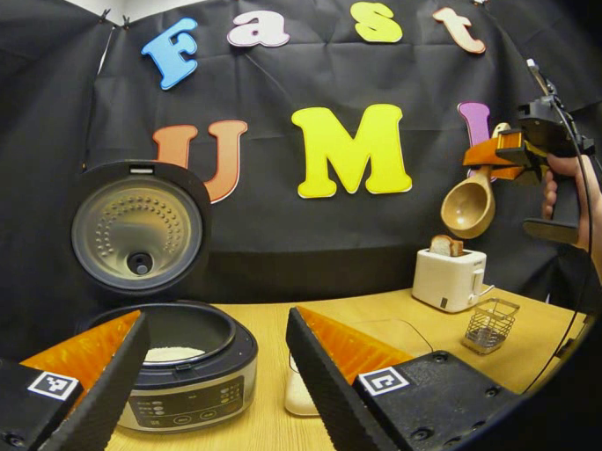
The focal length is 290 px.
the point at (x=165, y=153) z-depth - 794 millimeters.
spatial distance the point at (x=1, y=172) to the point at (x=287, y=160) - 888 millimeters.
the point at (x=231, y=319) depth from viewpoint - 349 millimeters.
the point at (x=287, y=160) depth from viewpoint - 784 millimeters.
the point at (x=1, y=172) z-depth - 444 millimeters.
camera range to the point at (x=383, y=98) - 738 millimeters.
